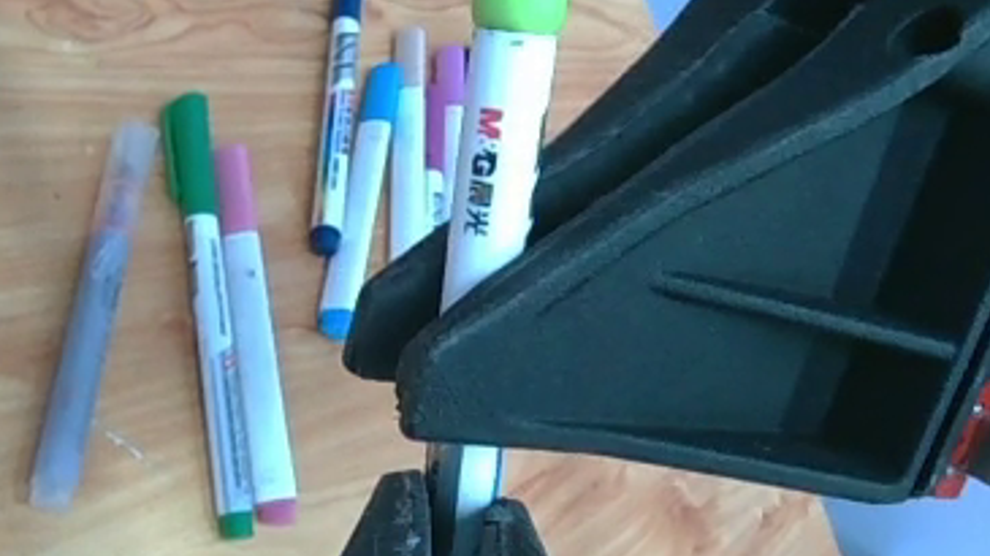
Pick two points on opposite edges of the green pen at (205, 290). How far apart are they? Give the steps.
Physical size ≈ 13.9 cm
Edges: (182, 97), (235, 539)
Size in pixels = √((235 - 182)² + (539 - 97)²) = 445 px
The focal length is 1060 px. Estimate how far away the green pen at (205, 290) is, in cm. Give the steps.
Depth = focal length × physical size / size in pixels = 1060 × 13.9 / 445 = 33.1 cm
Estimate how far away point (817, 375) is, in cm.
15.4
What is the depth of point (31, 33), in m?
0.307
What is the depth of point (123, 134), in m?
0.311
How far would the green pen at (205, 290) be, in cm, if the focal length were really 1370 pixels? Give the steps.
Depth = focal length × physical size / size in pixels = 1370 × 13.9 / 445 = 42.8 cm
